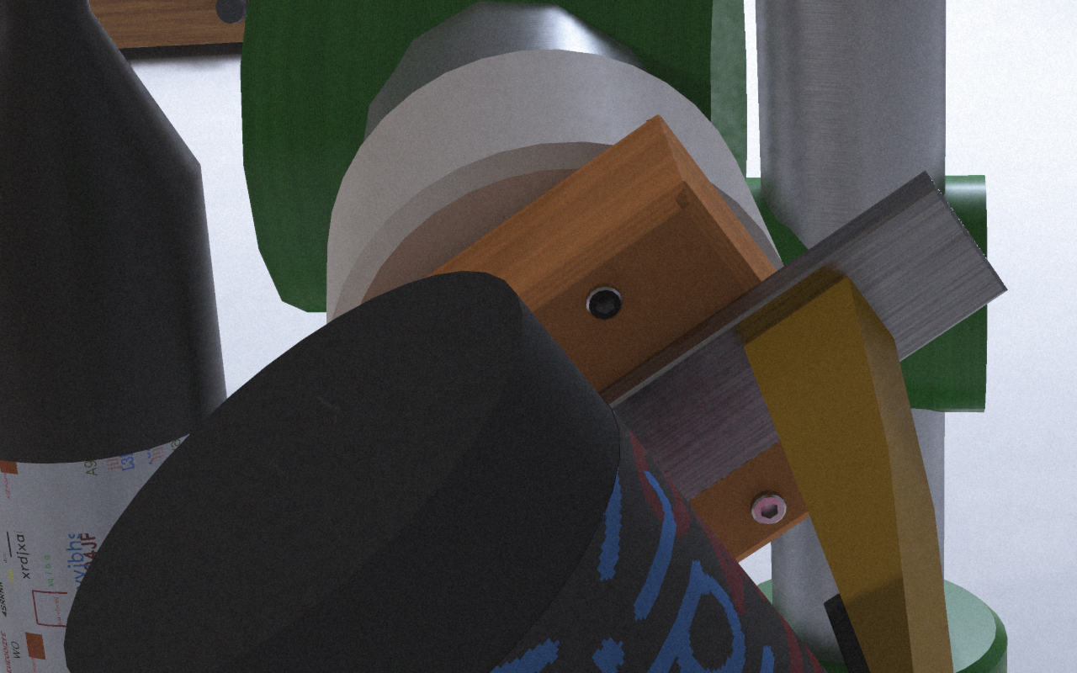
[INFO] far object the point at column 950, row 136 vs the point at column 795, row 251: The point at column 950, row 136.
[INFO] the point at column 966, row 631 distance from the point at column 236, row 301: 25 inches.
[INFO] viewer distance to the point at column 960, row 649: 31 inches.
[INFO] the point at column 966, row 631 depth estimate: 31 inches.
[INFO] farther one between the point at column 236, row 301 and the point at column 56, row 501: The point at column 236, row 301.
[INFO] depth of the point at column 543, row 452: 7 inches.
